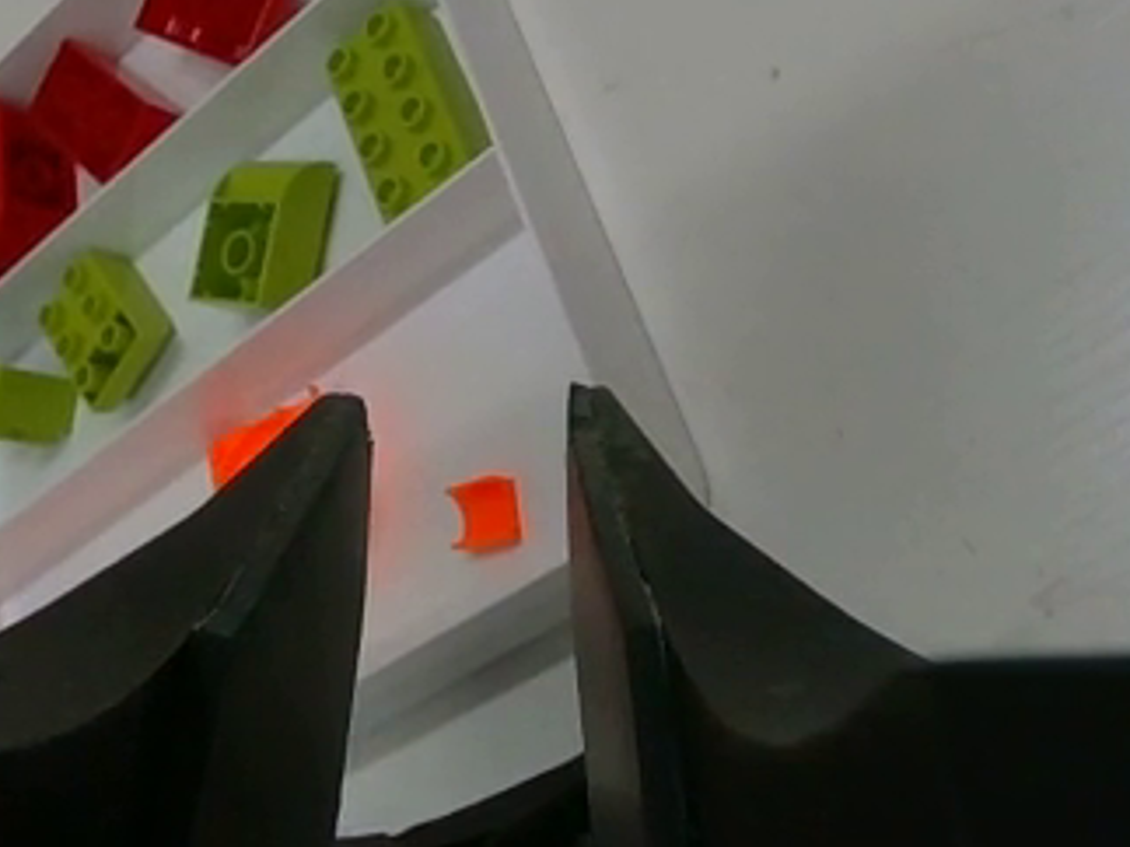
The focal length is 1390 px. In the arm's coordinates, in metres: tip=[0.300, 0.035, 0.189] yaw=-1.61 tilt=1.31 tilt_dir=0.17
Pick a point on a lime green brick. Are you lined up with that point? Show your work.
Lime green brick: at (404, 92)
Spot straight below the gripper: (1022, 573)
Offset right in the image ≈ -0.140 m
Offset up in the image ≈ 0.140 m
Image right, in the arm's axes = (cos(yaw), sin(yaw)) = (cos(-1.61), sin(-1.61)) = (-0.039, -0.999)
Image up, in the arm's axes = (-sin(yaw), cos(yaw)) = (0.999, -0.039)
Move = offset right × image right + offset up × image up = -0.140 × (-0.039, -0.999) + 0.140 × (0.999, -0.039) = (0.145, 0.134) m
Goal = tip + move = (0.300, 0.035) + (0.145, 0.134) = (0.445, 0.169) m
Distance to move = √(0.145² + 0.134²) = 0.197 m
Lined up (within 0.02 m)? 0.197 ≥ 0.02, so no
